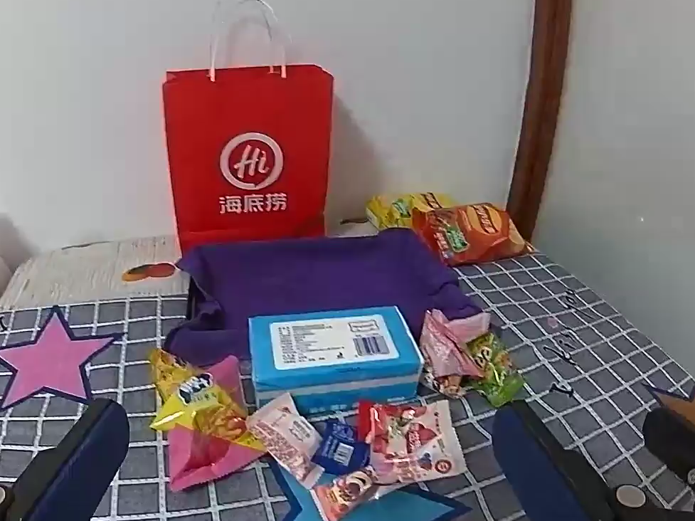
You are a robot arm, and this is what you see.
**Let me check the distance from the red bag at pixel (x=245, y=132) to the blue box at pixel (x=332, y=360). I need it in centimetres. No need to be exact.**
About 33 cm apart.

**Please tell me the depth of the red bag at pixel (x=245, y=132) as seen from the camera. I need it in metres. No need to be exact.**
Roughly 0.56 m.

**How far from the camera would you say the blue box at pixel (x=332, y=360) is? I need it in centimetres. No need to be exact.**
Close to 39 cm.

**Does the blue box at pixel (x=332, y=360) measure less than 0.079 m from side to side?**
No

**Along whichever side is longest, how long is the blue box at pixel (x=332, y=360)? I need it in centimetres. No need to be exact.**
Around 16 cm, longest side.

